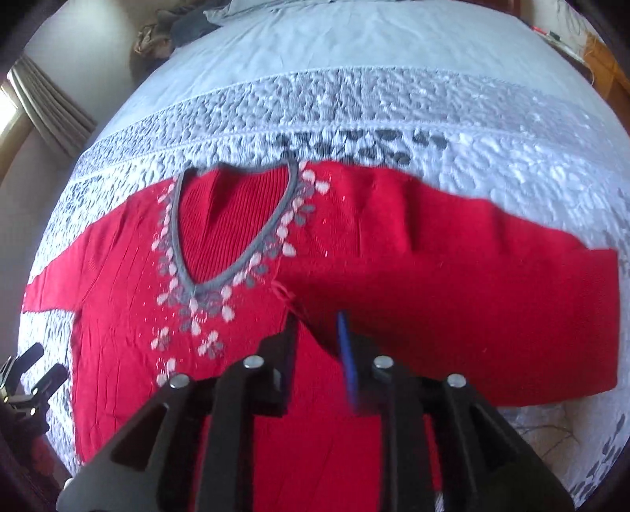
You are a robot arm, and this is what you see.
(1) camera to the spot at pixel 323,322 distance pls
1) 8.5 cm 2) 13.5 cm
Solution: 2
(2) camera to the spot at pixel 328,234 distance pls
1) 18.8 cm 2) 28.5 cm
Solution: 1
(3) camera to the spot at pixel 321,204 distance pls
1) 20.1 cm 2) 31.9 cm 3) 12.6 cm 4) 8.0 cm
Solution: 1
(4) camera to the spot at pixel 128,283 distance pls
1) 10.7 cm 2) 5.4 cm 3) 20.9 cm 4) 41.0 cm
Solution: 3
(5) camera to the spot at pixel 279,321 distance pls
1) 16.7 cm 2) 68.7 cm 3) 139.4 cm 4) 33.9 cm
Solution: 1
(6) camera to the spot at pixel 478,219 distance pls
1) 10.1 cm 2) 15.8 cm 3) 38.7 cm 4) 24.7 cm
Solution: 2
